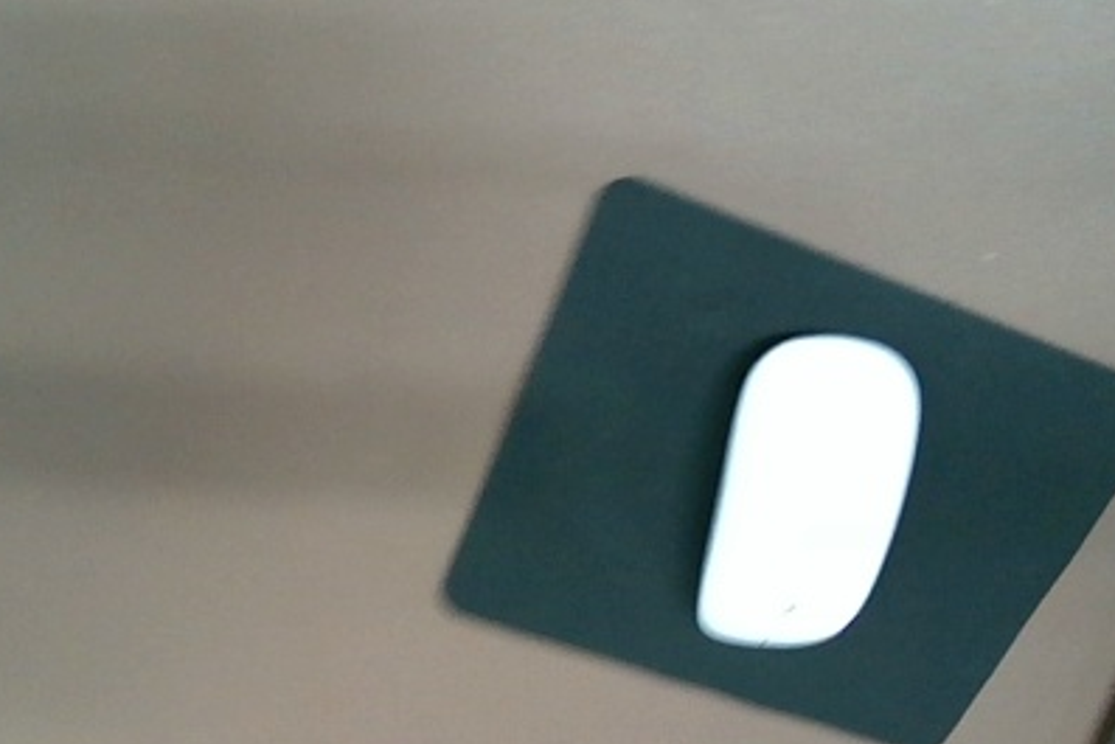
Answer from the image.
Which side, right or left, should the arm veer to avoid clipping the mouse?
=> left
As a diptych made by cutting this image in two, which panel omits the mouse, left or right?
=> left
